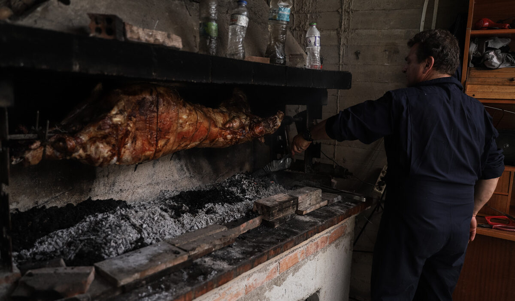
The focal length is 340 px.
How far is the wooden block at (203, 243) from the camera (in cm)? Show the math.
Opposite edges: (178, 248), (238, 229)
Physical size ≈ 35.7 cm
Size in the image = √((238 − 178)² + (248 − 229)²) = 63 px
Depth = focal length × physical size / size in the image = 340 × 35.7 / 63 = 192.7 cm
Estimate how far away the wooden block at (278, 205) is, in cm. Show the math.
Opposite edges: (254, 211), (297, 198)
Physical size ≈ 31.6 cm
Size in the image = √((297 − 254)² + (211 − 198)²) = 45 px
Depth = focal length × physical size / size in the image = 340 × 31.6 / 45 = 238.8 cm
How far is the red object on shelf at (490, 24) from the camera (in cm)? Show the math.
Opposite edges: (474, 25), (509, 24)
Physical size ≈ 31.4 cm
Size in the image = √((509 − 474)² + (25 − 24)²) = 35 px
Depth = focal length × physical size / size in the image = 340 × 31.4 / 35 = 305.0 cm
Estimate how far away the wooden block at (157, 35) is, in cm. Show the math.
Opposite edges: (124, 31), (182, 44)
Physical size ≈ 27.5 cm
Size in the image = √((182 − 124)² + (44 − 31)²) = 59 px
Depth = focal length × physical size / size in the image = 340 × 27.5 / 59 = 158.5 cm
